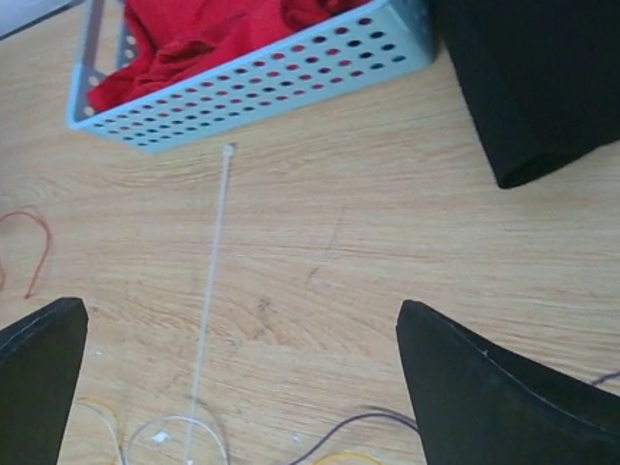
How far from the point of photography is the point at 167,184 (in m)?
0.48

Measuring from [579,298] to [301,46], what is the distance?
0.680ft

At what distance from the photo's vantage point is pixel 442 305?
12.83 inches

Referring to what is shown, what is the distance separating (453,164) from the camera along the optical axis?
1.136ft

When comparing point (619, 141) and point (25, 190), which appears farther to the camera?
point (25, 190)

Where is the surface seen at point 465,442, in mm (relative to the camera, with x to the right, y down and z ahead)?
(29, 39, 106)

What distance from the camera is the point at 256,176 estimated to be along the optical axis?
1.411ft

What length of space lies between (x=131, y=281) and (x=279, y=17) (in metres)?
0.26

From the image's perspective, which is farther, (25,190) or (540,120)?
(25,190)

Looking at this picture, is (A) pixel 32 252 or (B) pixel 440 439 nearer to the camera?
(B) pixel 440 439

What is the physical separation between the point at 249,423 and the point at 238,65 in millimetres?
233

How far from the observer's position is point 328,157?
1.305 feet

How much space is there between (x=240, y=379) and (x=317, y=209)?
0.422 ft

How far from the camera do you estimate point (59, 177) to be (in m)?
0.58

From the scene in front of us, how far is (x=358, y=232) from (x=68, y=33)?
1.621ft

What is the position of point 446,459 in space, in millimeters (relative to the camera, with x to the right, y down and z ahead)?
(28, 46, 116)

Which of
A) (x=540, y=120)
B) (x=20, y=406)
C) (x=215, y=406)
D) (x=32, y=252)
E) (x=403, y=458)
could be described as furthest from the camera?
(x=32, y=252)

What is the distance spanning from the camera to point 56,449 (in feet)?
0.40

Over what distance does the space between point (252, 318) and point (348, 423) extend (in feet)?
0.34

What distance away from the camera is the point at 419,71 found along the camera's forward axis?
1.237ft

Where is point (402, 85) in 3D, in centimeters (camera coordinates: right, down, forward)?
(6.0, -9.7, 38.2)

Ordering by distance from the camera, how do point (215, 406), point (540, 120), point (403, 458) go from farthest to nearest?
1. point (215, 406)
2. point (403, 458)
3. point (540, 120)

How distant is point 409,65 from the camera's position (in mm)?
368
